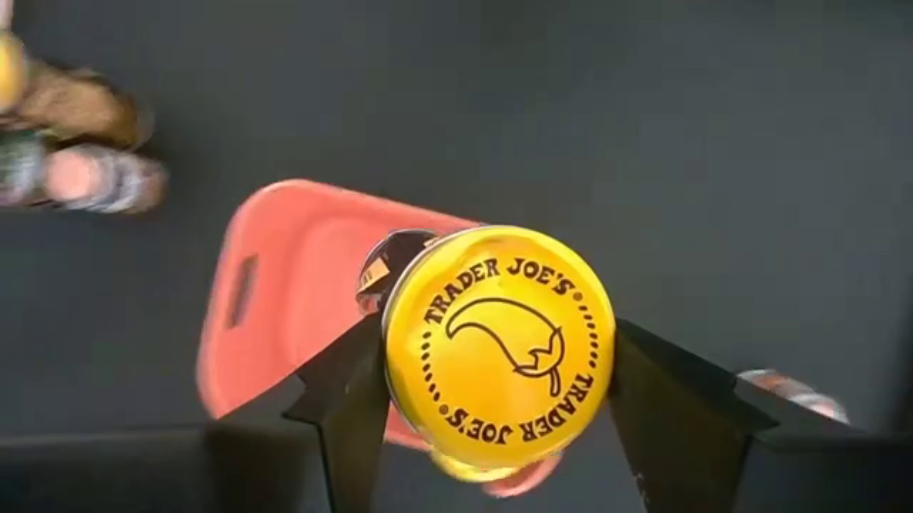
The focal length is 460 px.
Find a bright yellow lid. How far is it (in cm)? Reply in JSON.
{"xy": [500, 319], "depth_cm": 9.1}
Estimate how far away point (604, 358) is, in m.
0.09
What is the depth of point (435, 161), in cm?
33.2
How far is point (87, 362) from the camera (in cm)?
34.7
